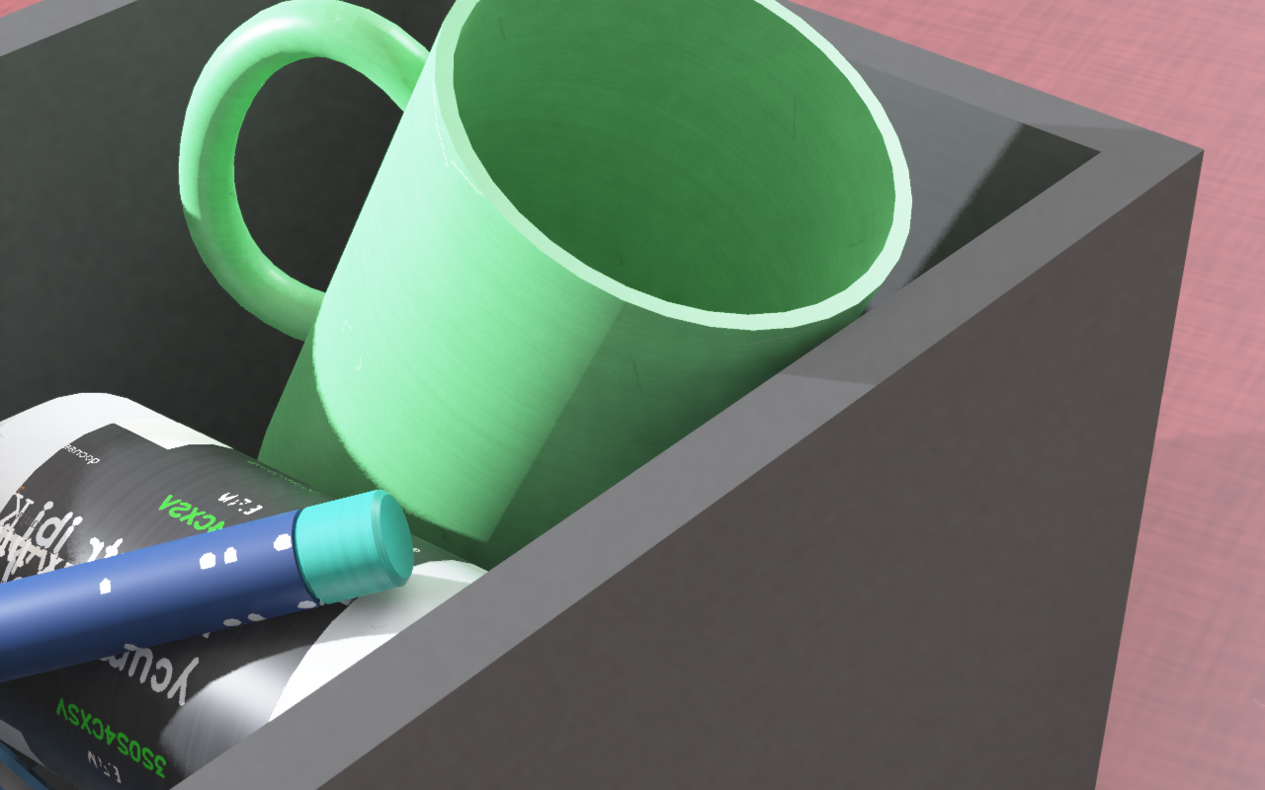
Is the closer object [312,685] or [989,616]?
[312,685]

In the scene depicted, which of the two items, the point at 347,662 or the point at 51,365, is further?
the point at 51,365

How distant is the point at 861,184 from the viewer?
43.3 cm

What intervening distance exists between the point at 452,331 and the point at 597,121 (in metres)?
0.075

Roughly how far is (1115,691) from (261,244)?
222mm

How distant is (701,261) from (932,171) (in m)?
0.047

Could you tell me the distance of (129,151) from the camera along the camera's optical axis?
507mm

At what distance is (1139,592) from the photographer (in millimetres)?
621

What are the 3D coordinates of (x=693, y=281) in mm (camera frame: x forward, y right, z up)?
(480, 12, 21)

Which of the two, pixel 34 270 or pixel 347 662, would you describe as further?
pixel 34 270

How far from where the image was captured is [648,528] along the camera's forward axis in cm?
35.4

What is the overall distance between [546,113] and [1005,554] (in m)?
0.115

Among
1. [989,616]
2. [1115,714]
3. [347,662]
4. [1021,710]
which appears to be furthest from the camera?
[1115,714]

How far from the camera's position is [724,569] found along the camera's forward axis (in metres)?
0.369

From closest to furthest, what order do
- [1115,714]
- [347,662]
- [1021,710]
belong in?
[347,662], [1021,710], [1115,714]

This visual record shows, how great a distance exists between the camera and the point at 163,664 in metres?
0.389

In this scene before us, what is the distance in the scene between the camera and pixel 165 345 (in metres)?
0.536

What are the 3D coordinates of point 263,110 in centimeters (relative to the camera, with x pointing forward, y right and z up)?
(53.3, -7.8, 6.0)

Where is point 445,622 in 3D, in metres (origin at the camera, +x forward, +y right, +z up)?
(0.335, -0.025, -0.030)

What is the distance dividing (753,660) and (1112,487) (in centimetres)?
11.9

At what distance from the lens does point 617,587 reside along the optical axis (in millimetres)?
347

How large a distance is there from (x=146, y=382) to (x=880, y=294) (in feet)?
0.516

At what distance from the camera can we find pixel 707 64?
0.449 metres
